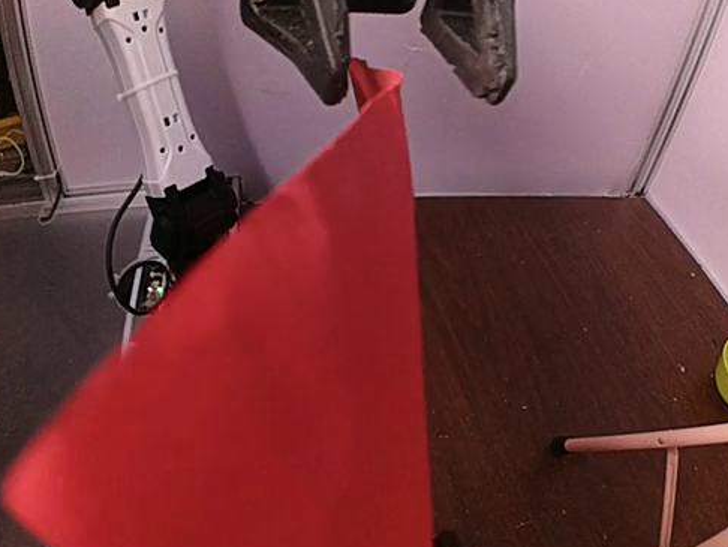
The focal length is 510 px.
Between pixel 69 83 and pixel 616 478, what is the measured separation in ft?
2.661

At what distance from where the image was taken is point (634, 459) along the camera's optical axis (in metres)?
0.454

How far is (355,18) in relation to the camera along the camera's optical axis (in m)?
0.598

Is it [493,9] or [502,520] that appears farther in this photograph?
[502,520]

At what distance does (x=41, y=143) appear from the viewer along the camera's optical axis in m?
0.610

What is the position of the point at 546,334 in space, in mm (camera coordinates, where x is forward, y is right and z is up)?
(574, 215, -73)

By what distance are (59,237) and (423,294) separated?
50.3cm

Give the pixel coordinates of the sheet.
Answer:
[276, 417]

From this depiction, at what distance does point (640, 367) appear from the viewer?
544mm

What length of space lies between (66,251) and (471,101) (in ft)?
1.990

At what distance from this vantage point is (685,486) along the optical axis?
0.428 meters

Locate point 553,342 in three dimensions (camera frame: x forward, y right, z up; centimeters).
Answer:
(56.6, 22.2, -8.2)

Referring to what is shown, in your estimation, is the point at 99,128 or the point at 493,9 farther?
the point at 99,128

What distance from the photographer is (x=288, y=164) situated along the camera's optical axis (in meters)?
0.738

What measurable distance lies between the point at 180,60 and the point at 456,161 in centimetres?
43.5

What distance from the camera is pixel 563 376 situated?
0.530m

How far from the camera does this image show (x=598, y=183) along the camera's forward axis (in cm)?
85.3

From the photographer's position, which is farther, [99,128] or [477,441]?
[99,128]
